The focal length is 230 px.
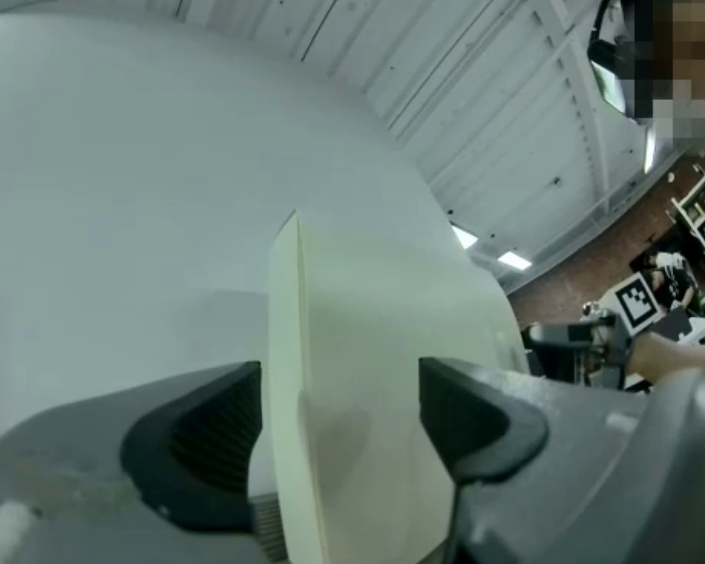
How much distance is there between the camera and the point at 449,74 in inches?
42.66

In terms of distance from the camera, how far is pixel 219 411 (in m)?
0.078

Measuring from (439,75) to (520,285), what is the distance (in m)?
4.582

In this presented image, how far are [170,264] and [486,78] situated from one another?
2.010 metres

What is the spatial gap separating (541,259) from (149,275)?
5.431 meters

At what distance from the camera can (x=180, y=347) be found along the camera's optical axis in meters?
0.161

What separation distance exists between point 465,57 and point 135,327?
1.907 meters

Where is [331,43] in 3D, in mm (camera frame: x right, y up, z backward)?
(-96, 1268, -848)

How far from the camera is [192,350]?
0.543ft

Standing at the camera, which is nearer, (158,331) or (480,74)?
(158,331)

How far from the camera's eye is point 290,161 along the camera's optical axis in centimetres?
37.0

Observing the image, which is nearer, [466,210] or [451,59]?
[451,59]

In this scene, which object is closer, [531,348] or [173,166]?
[173,166]

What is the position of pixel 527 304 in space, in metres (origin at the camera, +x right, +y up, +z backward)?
(3.568, -0.550, -4.171)

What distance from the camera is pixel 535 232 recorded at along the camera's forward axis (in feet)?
10.572

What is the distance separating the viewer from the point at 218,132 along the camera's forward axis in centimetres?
30.0

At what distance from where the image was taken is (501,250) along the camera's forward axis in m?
3.506

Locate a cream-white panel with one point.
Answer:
(348,443)
